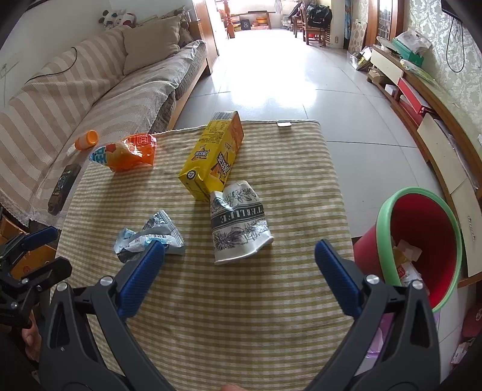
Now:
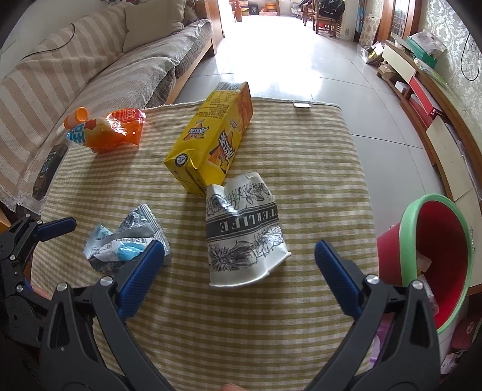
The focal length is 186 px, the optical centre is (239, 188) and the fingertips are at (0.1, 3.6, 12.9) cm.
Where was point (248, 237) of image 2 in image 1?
[240, 224]
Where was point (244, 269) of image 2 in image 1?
[238, 246]
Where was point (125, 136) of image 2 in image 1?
[141, 157]
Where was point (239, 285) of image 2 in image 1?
[235, 259]
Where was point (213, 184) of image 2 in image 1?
[214, 191]
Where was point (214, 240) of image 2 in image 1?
[217, 229]
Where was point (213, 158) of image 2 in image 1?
[214, 172]
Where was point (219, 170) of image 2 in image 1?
[218, 181]
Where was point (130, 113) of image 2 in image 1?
[143, 138]
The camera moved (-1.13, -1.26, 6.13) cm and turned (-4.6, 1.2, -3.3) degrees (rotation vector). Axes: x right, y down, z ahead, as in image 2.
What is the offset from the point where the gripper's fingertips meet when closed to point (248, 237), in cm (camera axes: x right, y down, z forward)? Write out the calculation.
Match in image 1: (240, 224)
Lens distortion: small
With the camera's turn undone = (240, 224) rotated by (4.6, -1.2, 3.3) degrees = (234, 209)
Parallax in y = 209 − 237 = -28 px
Pixels from centre = 209 − 188 = 21 px
Depth = (focal length × move down − pixels from centre × move ahead) ÷ parallax = (186 × (-1.26) − 21 × 6.13) ÷ (-28) = (-234.36 − 128.73) ÷ (-28) = -363.09 ÷ (-28) = 13.0 cm
Right of the camera = (x − centre x) × depth ÷ focal length = (248 − 239) × 13.0 ÷ 186 = 0.6 cm
Down from the camera = (y − centre y) × depth ÷ focal length = (237 − 188) × 13.0 ÷ 186 = 3.4 cm
From the fingertips = (right, down, depth) − fingertips = (0.6, 3.4, 13.0) − (0.1, 3.6, 12.9) = (0.5, -0.2, 0.1) cm
Is that point where the fingertips would close? yes
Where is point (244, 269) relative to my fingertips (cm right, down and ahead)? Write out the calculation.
Match in image 1: (238, 246)
Lens distortion: too large to triangulate
Depth by eye ≈ 12.0 cm
Right of the camera ≈ 0.3 cm
Down from the camera ≈ 5.6 cm
From the fingertips = (right, down, depth) − fingertips = (0.3, 5.6, 12.0) − (0.1, 3.6, 12.9) = (0.2, 2.0, -0.9) cm
Is that point where the fingertips would close? maybe
